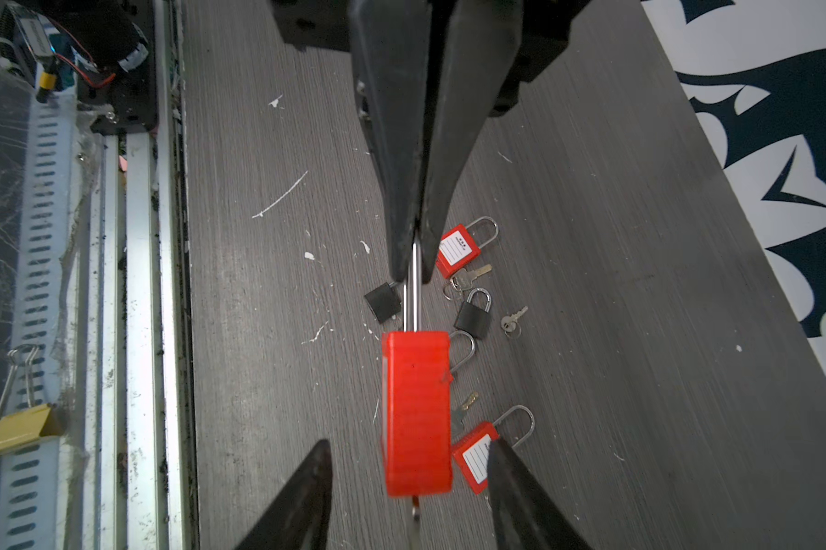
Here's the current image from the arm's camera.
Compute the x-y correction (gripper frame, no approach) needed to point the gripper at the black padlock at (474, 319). Move the gripper 68 millimeters to the right and 98 millimeters down.
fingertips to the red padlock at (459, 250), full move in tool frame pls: In the gripper's frame, the offset from the fingertips to the red padlock at (459, 250) is 53 millimeters to the right, 40 millimeters down and 250 millimeters forward.
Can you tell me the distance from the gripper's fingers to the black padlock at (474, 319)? That's about 242 millimeters.
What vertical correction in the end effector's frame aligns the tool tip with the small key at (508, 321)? For the arm to point straight at the small key at (508, 321), its up/down shift in the gripper's frame is 108 millimeters down.
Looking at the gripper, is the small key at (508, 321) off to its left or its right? Right!
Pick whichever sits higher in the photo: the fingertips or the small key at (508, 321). In the photo, the small key at (508, 321) appears higher than the fingertips.
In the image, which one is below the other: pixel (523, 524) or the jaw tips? In the image, pixel (523, 524) is below the jaw tips.
